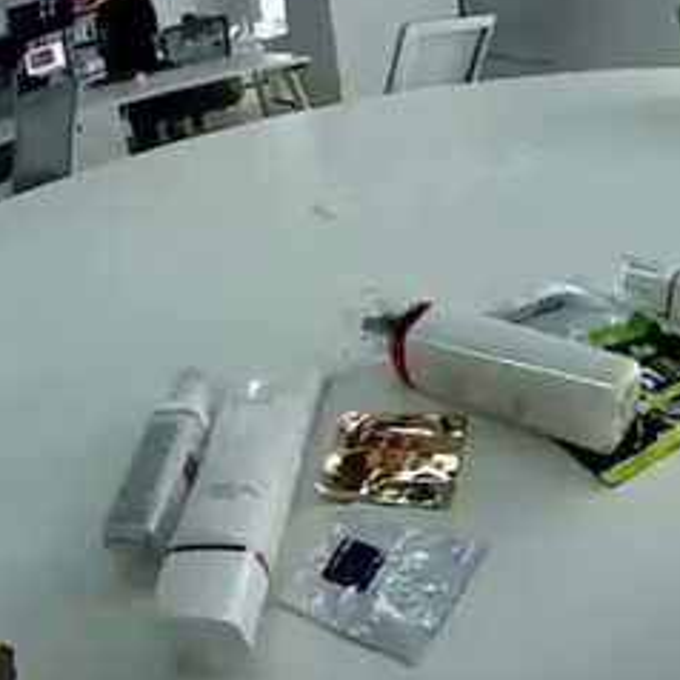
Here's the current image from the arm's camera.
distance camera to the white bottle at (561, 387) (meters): 0.273
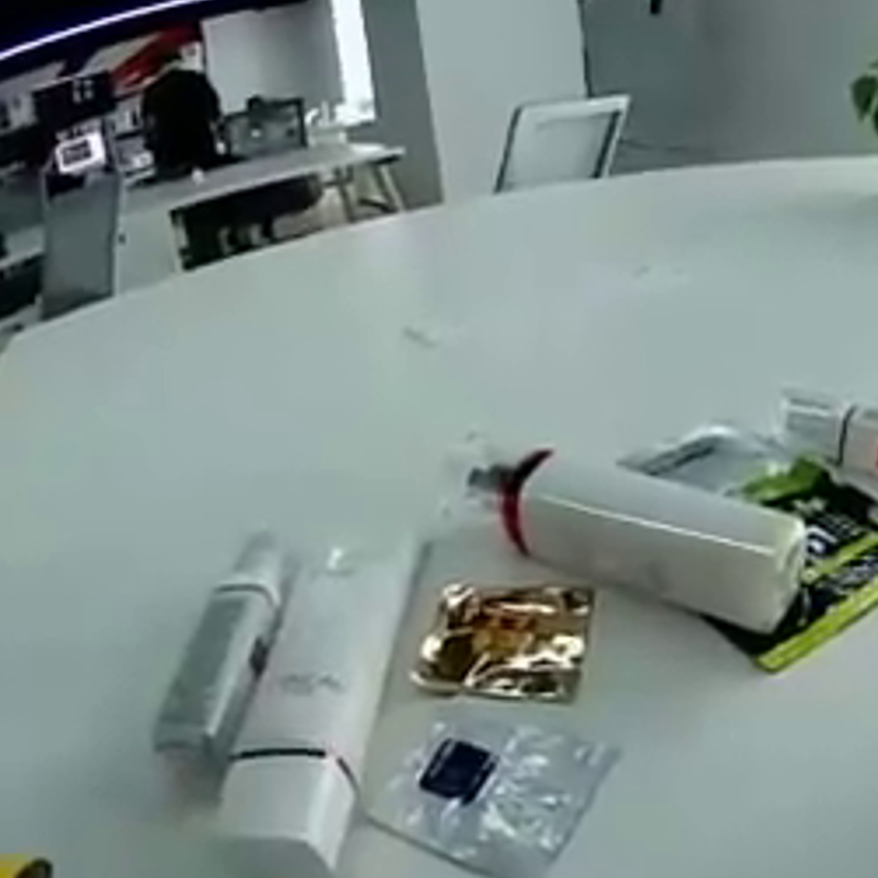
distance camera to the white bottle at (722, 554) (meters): 0.273
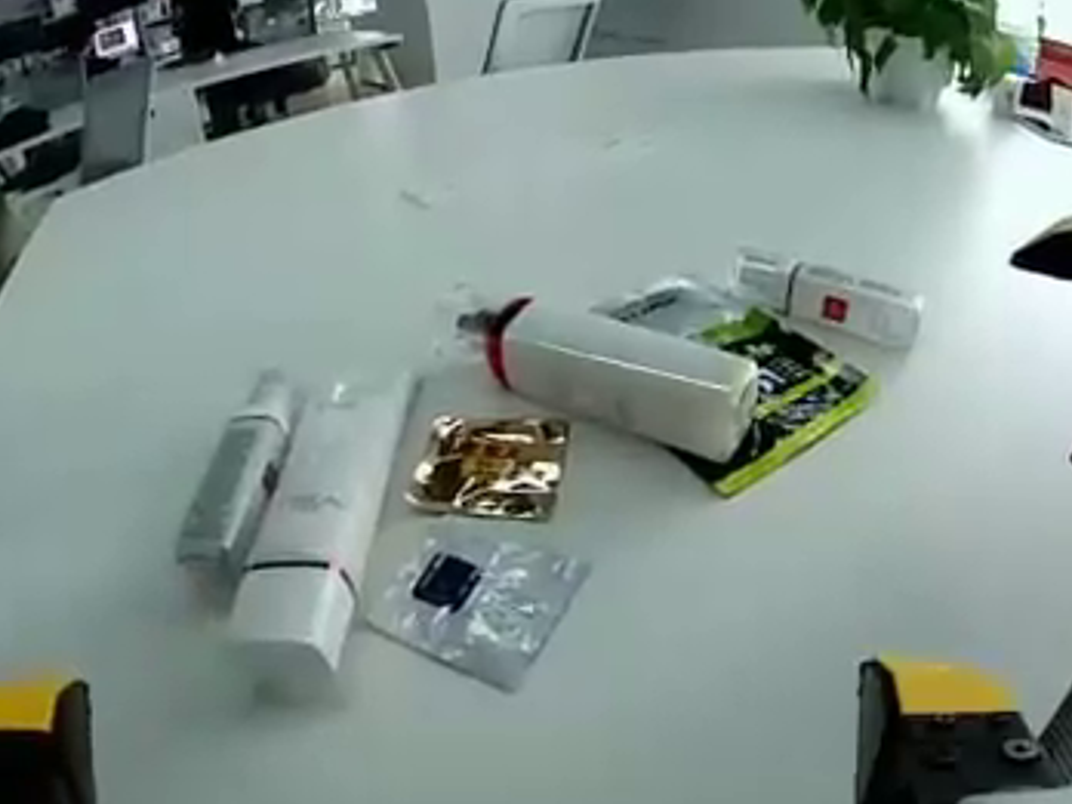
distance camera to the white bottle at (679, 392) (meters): 0.270
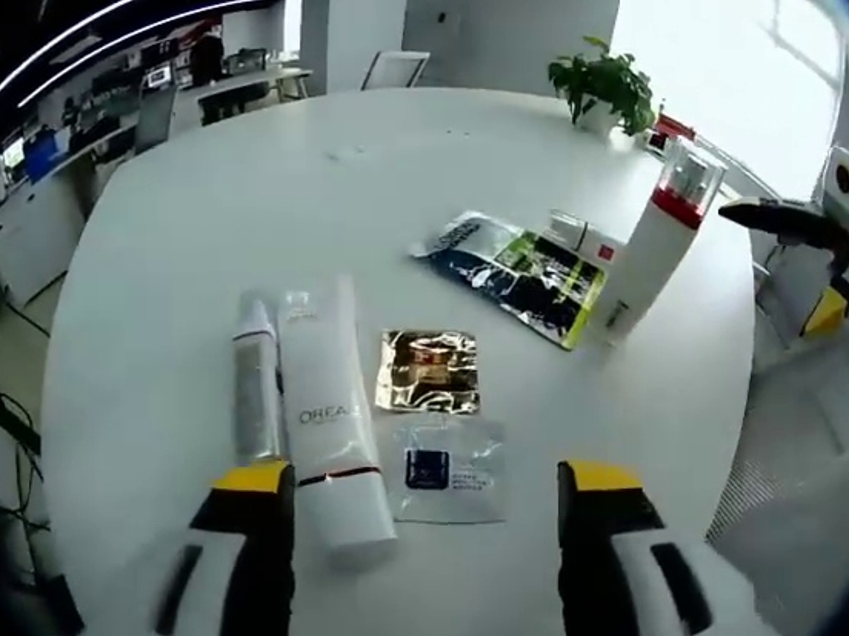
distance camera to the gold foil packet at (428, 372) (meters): 0.204
